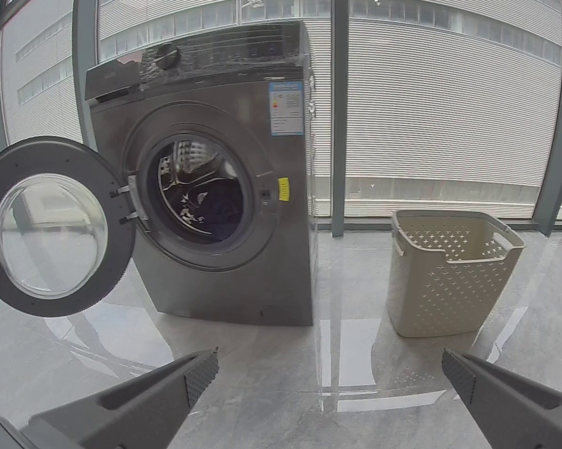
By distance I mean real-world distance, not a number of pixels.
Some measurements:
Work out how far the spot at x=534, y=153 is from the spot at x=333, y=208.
1.36 m.
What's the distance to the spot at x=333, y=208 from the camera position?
1.21 m.
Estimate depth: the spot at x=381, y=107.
1.07 m.
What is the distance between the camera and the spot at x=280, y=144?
0.50 m.
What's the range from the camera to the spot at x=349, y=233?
1.31 m.
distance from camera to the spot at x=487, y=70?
0.85 m.
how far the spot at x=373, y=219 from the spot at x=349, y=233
0.17 m.
